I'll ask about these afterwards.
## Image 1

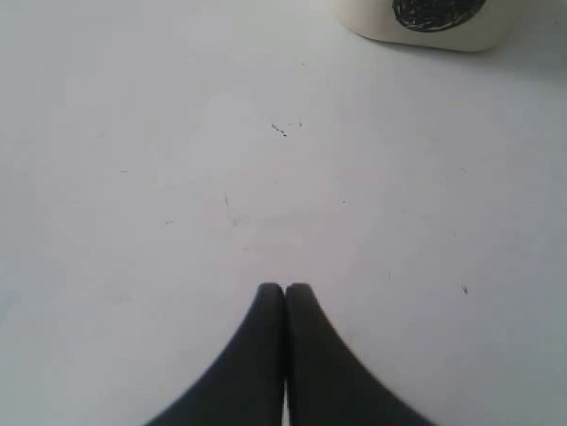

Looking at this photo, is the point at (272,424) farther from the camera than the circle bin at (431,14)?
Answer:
No.
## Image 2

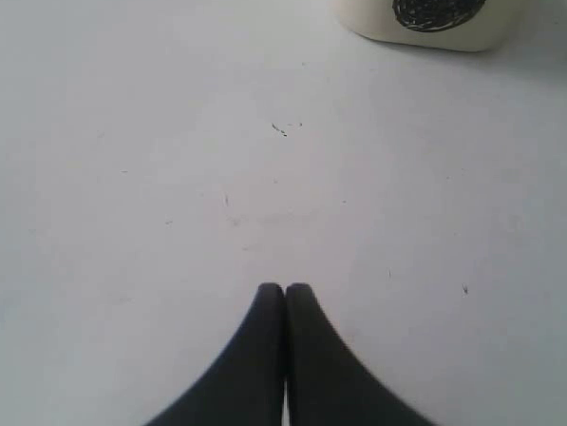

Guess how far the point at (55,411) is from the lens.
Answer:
Roughly 8.0 inches.
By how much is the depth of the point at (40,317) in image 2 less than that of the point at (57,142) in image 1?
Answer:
2.3 inches.
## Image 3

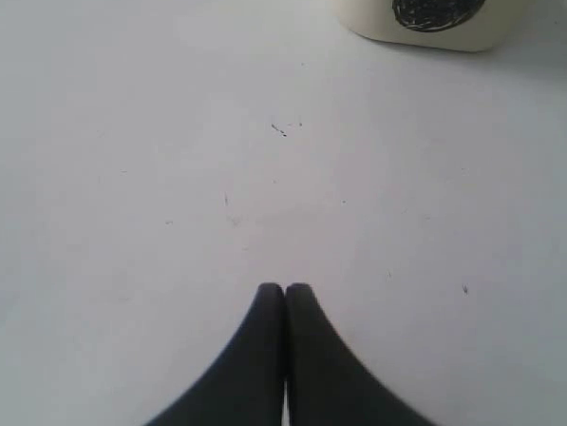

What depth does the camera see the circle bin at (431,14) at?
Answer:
Roughly 14.0 inches.
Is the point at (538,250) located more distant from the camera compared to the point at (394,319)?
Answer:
Yes.
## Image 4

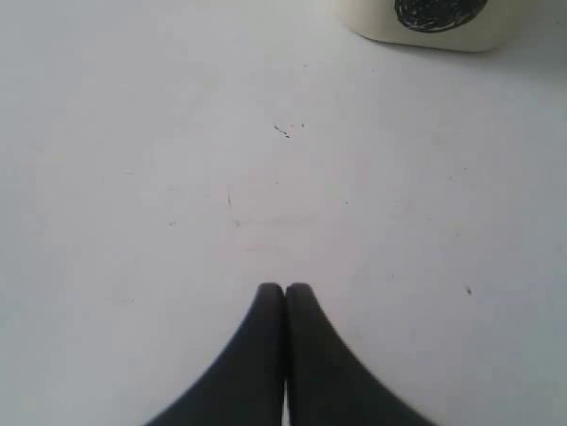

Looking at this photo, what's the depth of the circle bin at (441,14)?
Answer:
Roughly 14.0 inches.
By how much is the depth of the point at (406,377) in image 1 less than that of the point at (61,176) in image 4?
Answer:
1.7 inches.
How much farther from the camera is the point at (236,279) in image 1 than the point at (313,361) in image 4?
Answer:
6.4 inches.
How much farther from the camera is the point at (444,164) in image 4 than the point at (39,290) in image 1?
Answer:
3.4 inches.
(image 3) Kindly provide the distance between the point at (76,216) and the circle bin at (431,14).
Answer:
Roughly 11.5 inches.
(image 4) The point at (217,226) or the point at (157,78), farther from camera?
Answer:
The point at (157,78).
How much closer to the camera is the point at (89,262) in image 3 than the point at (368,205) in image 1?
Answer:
1.8 inches.
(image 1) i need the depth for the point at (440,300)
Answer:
Roughly 10.0 inches.
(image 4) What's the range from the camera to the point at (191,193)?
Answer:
Roughly 10.8 inches.
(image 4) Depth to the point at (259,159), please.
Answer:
Roughly 11.7 inches.
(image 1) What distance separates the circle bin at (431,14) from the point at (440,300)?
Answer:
Roughly 8.8 inches.
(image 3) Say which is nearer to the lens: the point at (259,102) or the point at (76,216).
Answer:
The point at (76,216).
